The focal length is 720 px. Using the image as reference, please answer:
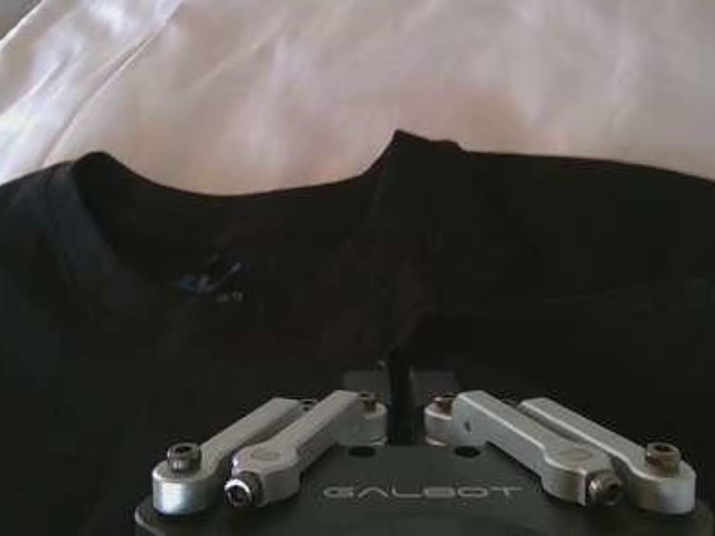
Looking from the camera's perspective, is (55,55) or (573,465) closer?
(573,465)

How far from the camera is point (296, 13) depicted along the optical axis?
0.449 metres

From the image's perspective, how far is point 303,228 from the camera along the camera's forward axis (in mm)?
310

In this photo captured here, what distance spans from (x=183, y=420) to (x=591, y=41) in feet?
0.801

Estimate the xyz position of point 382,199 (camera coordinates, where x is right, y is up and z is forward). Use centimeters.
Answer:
(1.0, 2.8, 29.4)

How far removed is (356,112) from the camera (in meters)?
0.357

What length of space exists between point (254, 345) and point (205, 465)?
0.148 meters

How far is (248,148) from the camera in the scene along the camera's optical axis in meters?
0.367

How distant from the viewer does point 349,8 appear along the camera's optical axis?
0.430 m

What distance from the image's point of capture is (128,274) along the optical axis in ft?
1.044

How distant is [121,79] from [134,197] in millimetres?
148

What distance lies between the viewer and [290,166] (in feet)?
1.138

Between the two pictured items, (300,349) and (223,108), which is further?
(223,108)

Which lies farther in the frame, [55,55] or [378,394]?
[55,55]

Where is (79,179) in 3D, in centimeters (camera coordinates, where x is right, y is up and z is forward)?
(-13.8, 4.4, 35.2)

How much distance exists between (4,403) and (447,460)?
0.228 meters

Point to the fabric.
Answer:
(400, 391)

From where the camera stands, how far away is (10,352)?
12.44 inches
